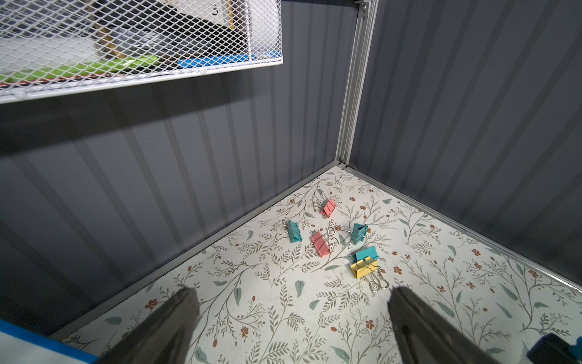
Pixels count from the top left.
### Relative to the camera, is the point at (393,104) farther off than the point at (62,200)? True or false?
true

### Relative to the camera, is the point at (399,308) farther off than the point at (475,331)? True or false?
false

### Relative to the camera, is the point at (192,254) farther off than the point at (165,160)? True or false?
true

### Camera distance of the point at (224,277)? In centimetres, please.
About 41.4 centimeters from the camera.

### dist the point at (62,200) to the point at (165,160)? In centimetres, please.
That's roughly 14.1 centimeters.

